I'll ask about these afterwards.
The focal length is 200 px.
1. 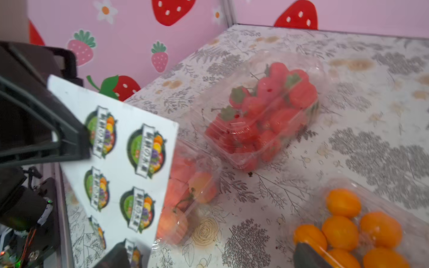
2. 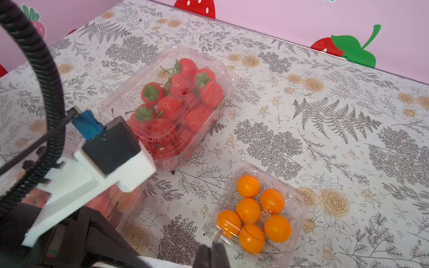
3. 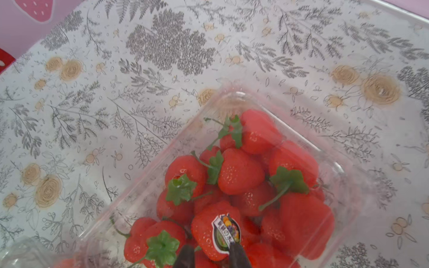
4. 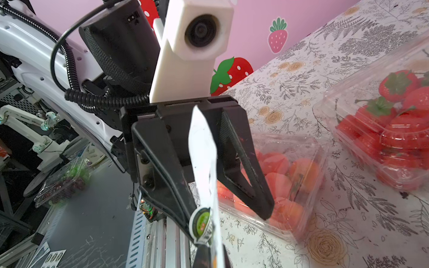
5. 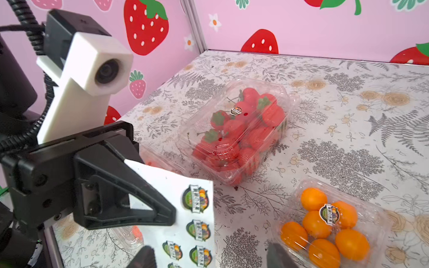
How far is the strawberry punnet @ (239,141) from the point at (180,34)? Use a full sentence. Measured in 3D, the distance from the strawberry punnet @ (239,141) to the point at (180,34) is 65.0 centimeters.
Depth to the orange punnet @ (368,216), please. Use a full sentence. The orange punnet @ (368,216) has a depth from the camera of 26.6 centimeters.
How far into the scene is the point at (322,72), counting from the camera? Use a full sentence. The point at (322,72) sits 51.3 centimeters from the camera.
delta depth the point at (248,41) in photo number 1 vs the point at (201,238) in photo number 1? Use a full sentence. Relative to the point at (201,238) in photo number 1, the point at (248,41) in photo number 1 is further back by 37.8 centimeters.
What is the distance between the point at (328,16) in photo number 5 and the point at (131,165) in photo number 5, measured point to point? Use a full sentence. Between the point at (328,16) in photo number 5 and the point at (131,165) in photo number 5, the distance is 58.7 centimeters.
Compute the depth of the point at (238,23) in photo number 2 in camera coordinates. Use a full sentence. The camera sees the point at (238,23) in photo number 2 at a depth of 60.6 centimeters.
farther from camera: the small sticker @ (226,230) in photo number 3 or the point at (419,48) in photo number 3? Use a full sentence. Between the small sticker @ (226,230) in photo number 3 and the point at (419,48) in photo number 3, the object deeper in the scene is the point at (419,48) in photo number 3.
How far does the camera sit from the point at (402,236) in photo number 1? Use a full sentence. The point at (402,236) in photo number 1 sits 19.0 centimeters from the camera.
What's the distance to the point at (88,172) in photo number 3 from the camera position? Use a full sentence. The point at (88,172) in photo number 3 is at a depth of 26.1 centimeters.
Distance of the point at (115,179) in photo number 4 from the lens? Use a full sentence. The camera sees the point at (115,179) in photo number 4 at a depth of 61.8 centimeters.
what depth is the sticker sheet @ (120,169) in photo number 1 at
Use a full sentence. The camera's distance to the sticker sheet @ (120,169) in photo number 1 comes out to 8.8 centimeters.
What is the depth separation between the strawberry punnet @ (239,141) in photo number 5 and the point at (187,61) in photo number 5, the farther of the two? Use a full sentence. The depth of the point at (187,61) in photo number 5 exceeds that of the strawberry punnet @ (239,141) in photo number 5 by 54.4 centimeters.
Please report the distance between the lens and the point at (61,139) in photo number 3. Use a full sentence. Relative to the camera, the point at (61,139) in photo number 3 sits at a depth of 28.4 centimeters.
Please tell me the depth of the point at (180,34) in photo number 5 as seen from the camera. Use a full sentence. Measured from the camera, the point at (180,34) in photo number 5 is 83.2 centimeters away.
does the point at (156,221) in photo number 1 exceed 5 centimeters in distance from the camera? yes
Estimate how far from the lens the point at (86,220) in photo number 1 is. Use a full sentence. The camera depth at the point at (86,220) in photo number 1 is 34.7 centimeters.
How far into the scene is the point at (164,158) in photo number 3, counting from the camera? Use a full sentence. Looking through the camera, the point at (164,158) in photo number 3 is about 25.3 centimeters away.
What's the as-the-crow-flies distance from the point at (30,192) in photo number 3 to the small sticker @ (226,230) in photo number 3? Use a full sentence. Going straight from the point at (30,192) in photo number 3 to the small sticker @ (226,230) in photo number 3 covers 28.6 centimeters.
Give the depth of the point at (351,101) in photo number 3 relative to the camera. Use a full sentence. The image puts the point at (351,101) in photo number 3 at a depth of 24.9 centimeters.
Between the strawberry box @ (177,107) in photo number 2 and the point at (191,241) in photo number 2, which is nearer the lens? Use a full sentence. Between the point at (191,241) in photo number 2 and the strawberry box @ (177,107) in photo number 2, the one more in the foreground is the point at (191,241) in photo number 2.
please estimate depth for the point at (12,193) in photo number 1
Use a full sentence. The image puts the point at (12,193) in photo number 1 at a depth of 31.6 centimeters.
